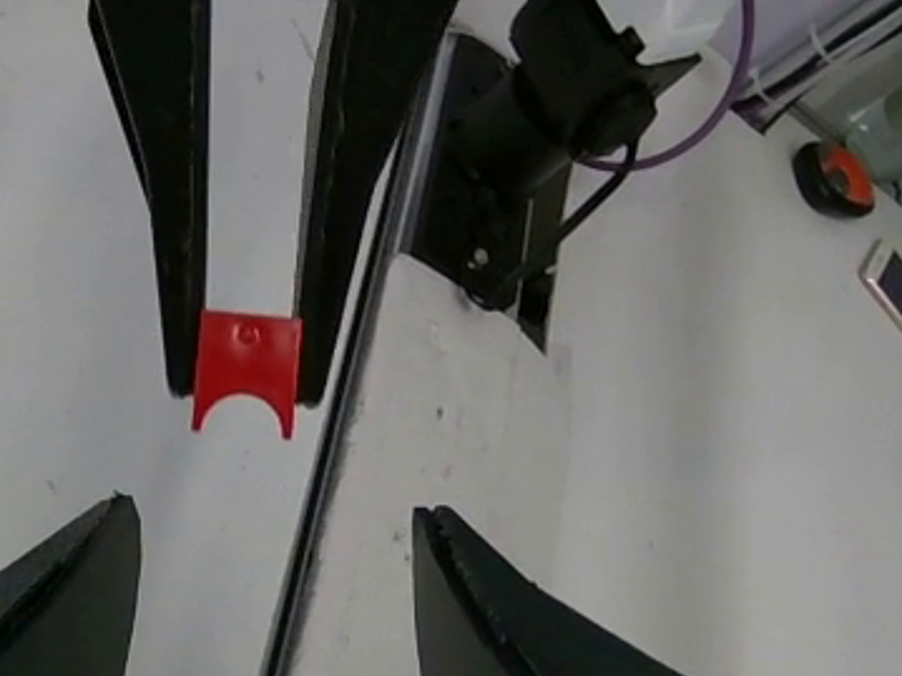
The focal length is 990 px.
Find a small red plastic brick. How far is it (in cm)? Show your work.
Pixel: (244, 350)
Opposite edges: (198, 369), (295, 378)
Size in the image = √((295 - 198)² + (378 - 369)²) = 97 px
Real size ≈ 1.5 cm
Distance = focal length × real size / size in the image = 990 × 1.5 / 97 = 15.3 cm
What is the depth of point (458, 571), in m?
0.113
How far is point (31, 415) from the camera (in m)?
0.403
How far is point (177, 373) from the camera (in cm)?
16.2
